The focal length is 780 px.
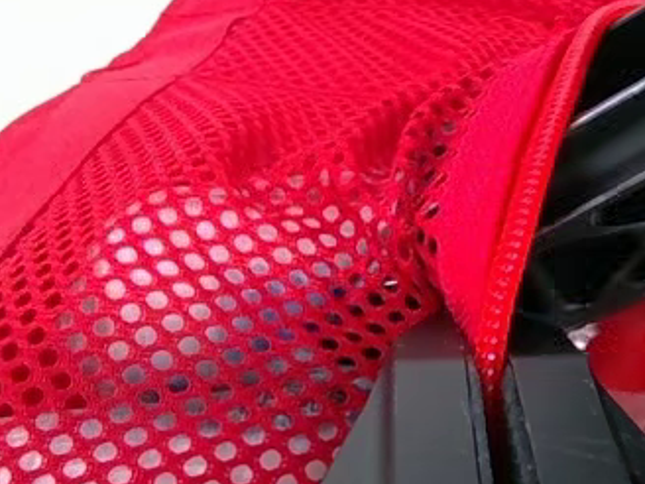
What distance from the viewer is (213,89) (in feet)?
0.522

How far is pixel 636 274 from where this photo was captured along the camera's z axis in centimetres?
10.3

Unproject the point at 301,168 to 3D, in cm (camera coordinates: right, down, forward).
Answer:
(-0.3, -1.3, 13.7)

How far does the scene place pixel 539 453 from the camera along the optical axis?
0.063m

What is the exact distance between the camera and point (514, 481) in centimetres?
6.4

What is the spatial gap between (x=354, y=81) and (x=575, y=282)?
73mm

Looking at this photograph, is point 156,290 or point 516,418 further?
point 156,290

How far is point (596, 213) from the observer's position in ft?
0.324

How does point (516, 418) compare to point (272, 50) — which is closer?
point (516, 418)

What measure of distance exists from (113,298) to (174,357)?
0.015 metres

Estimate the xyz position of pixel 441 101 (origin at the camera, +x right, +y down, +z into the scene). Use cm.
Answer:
(2.1, -2.5, 13.8)

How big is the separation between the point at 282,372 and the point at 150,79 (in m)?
0.090

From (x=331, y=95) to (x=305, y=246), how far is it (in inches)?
1.81

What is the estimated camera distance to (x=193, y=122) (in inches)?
5.68

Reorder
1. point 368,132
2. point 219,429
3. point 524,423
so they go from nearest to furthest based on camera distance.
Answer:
point 524,423, point 219,429, point 368,132

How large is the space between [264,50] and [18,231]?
0.064 m

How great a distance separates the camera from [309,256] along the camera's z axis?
0.395ft

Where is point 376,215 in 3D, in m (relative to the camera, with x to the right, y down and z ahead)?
(0.009, -0.004, 0.123)

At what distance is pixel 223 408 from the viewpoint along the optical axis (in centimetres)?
10.4

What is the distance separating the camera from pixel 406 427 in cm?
6.6

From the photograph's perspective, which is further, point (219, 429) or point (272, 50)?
point (272, 50)

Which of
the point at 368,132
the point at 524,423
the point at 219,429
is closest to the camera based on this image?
the point at 524,423

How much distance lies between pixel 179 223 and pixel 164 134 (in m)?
0.025
